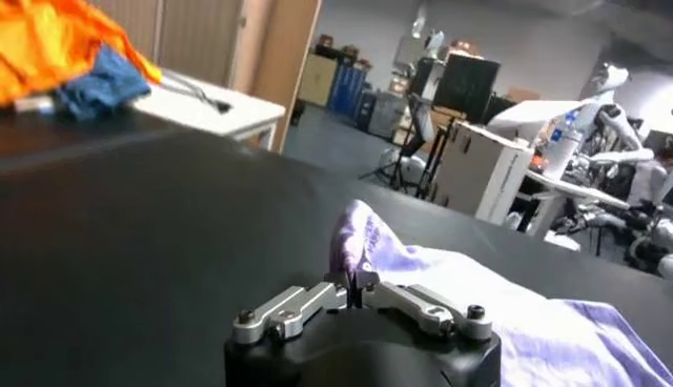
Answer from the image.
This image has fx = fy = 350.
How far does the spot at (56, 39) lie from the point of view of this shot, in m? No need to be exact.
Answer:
0.50 meters.
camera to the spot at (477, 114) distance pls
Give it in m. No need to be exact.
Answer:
2.07 meters.
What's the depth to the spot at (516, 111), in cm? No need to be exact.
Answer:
269 centimeters.
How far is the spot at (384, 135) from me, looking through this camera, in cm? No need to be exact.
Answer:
633 centimeters.
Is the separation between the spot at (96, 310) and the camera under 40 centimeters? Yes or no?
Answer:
Yes.
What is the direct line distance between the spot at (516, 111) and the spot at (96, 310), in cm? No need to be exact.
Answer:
301 centimeters.
